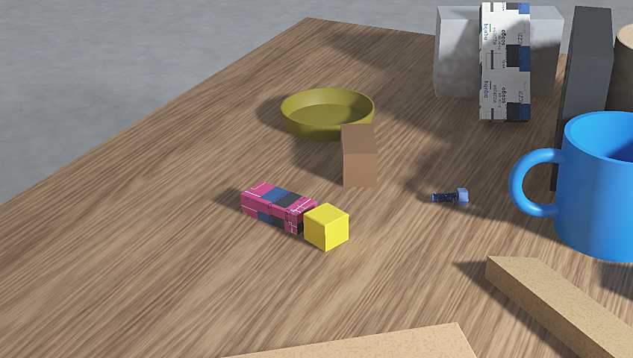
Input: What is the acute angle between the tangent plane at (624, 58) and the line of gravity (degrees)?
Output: 0
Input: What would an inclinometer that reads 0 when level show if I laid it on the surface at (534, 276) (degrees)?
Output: 21
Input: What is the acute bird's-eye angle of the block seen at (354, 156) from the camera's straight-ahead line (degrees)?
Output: 0
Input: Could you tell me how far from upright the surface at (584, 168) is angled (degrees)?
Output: 0
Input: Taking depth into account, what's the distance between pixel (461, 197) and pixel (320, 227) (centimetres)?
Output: 12.7
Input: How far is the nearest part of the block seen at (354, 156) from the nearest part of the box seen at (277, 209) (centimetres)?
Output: 5.5
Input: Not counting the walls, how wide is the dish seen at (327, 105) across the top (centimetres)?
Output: 8.9
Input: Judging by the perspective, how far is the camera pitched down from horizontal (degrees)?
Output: 30
